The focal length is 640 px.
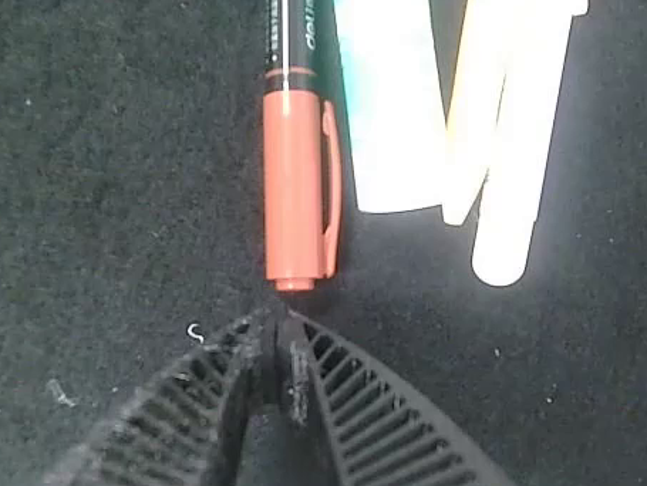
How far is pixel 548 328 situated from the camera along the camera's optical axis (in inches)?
5.67

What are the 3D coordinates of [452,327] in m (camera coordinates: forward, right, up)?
(0.142, 0.029, -0.019)

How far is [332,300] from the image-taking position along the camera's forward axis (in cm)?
14.3

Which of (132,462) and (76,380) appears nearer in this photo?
(132,462)

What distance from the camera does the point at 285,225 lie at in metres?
0.134

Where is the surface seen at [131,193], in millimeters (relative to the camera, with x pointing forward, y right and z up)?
(137, -41, 10)

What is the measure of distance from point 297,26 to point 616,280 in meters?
0.090

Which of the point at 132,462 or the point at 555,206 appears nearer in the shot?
the point at 132,462

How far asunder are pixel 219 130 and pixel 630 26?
9.7cm

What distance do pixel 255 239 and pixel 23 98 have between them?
57 millimetres

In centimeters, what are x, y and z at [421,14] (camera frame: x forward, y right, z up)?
(14.0, 2.1, 4.9)

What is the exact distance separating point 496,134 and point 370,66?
0.032 m

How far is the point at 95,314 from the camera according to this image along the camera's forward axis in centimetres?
13.6

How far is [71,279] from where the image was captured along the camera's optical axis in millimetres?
135

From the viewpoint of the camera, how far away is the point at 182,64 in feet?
0.460

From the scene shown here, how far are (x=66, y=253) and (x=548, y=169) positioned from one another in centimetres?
10.7

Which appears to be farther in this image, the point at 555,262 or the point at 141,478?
the point at 555,262

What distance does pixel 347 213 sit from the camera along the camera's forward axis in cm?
14.3

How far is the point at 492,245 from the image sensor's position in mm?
143

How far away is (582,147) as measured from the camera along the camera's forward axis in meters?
0.147
